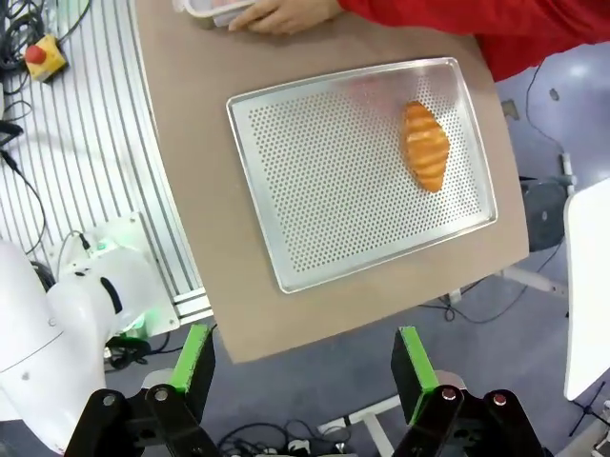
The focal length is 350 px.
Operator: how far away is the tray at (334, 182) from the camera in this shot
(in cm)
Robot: 52.2 centimetres
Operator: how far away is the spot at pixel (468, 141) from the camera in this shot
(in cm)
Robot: 54.8 centimetres
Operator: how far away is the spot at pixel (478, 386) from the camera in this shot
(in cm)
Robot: 166.6 centimetres
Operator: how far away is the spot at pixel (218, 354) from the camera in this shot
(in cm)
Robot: 146.9 centimetres
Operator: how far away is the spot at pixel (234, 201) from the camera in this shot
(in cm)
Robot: 50.4 centimetres
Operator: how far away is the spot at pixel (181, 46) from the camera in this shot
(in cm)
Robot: 46.2 centimetres
